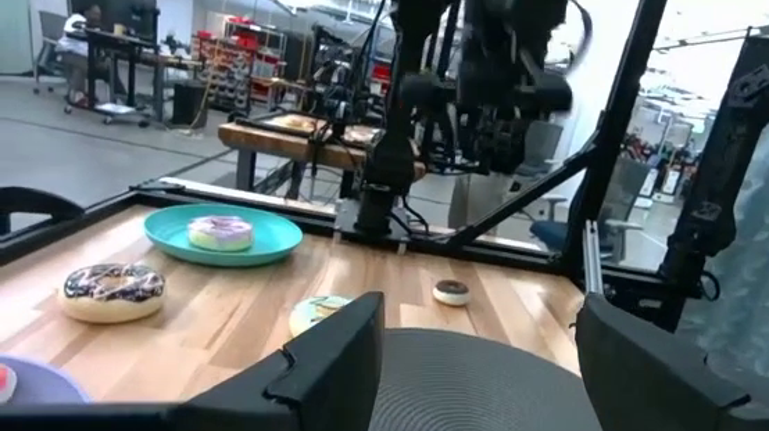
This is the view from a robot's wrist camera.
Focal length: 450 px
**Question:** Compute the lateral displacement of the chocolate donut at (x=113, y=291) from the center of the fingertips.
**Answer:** The lateral shift required before the jaws line up with the chocolate donut at (x=113, y=291) is 31.2 cm to the left.

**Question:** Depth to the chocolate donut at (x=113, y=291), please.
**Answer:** The chocolate donut at (x=113, y=291) appears at a camera distance of 40.1 cm.

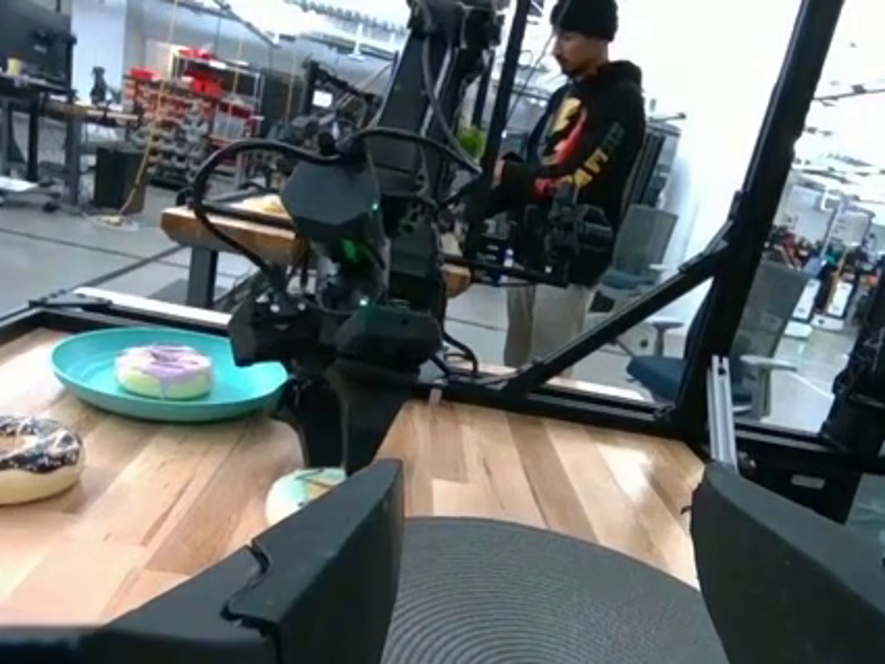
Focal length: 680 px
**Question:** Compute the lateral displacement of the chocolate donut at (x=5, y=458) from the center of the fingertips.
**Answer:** The lateral shift required before the jaws line up with the chocolate donut at (x=5, y=458) is 31.0 cm to the left.

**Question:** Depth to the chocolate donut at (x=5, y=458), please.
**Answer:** The chocolate donut at (x=5, y=458) appears at a camera distance of 40.5 cm.

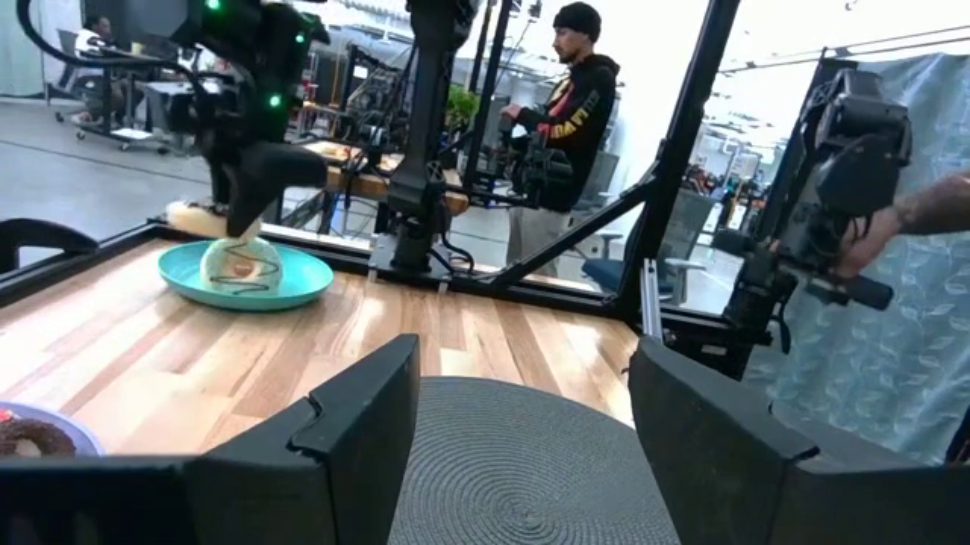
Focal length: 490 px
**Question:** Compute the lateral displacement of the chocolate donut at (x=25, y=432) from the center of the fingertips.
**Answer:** The lateral shift required before the jaws line up with the chocolate donut at (x=25, y=432) is 29.2 cm to the left.

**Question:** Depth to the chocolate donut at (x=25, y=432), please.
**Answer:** The chocolate donut at (x=25, y=432) appears at a camera distance of 29.5 cm.

